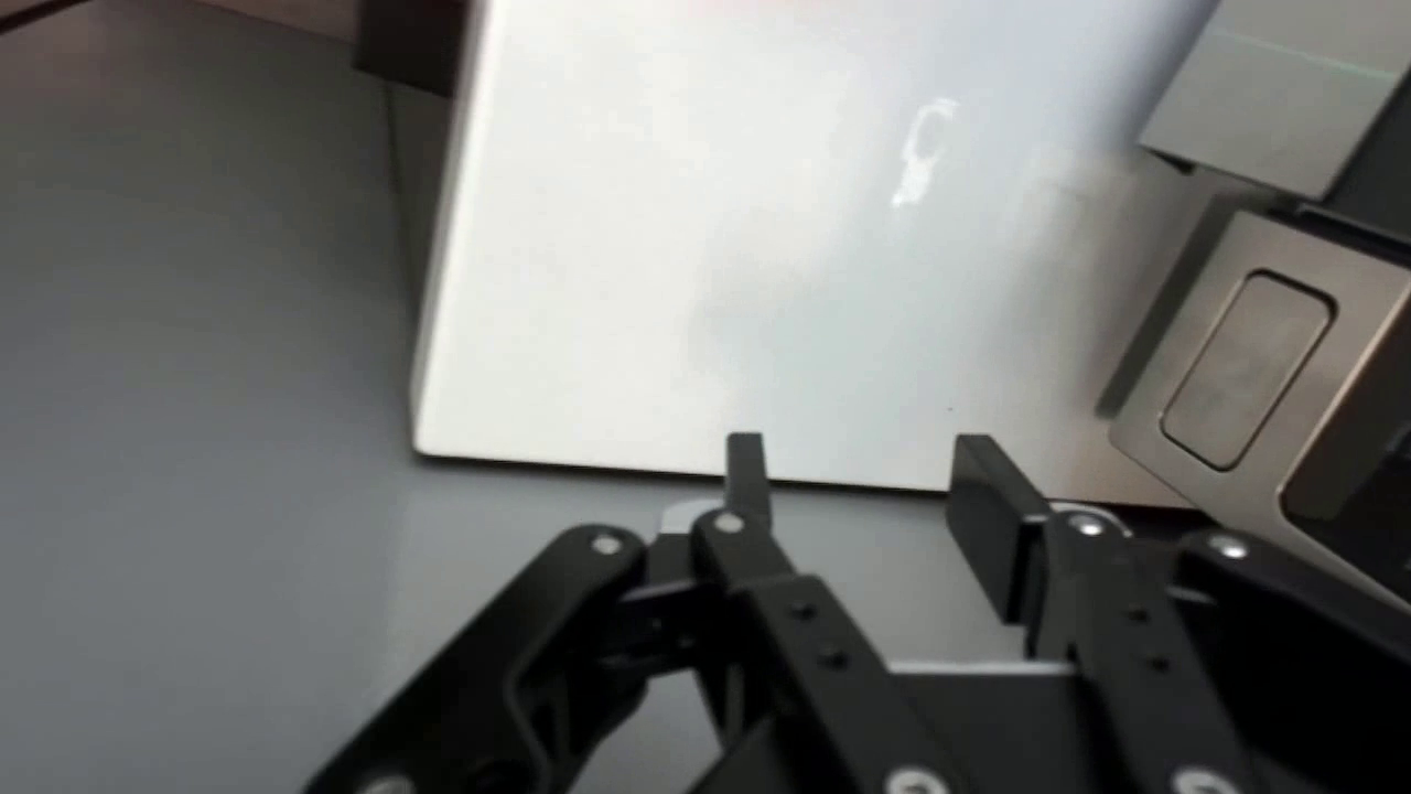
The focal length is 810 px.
1. Whats the length of the rectangular button
Tell me briefly.
Somewhere around 2.5 inches.
2. Checking: how far is the rectangular button from my camera right now? Tell me briefly.
Somewhere near 10.8 inches.
3. Please check if the rectangular button's width goes beyond 2 inches.
nope
